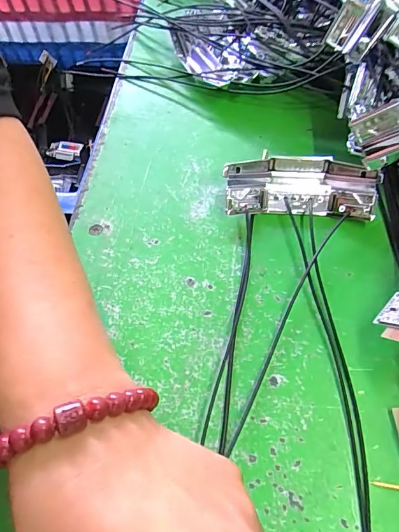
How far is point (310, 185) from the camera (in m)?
0.267
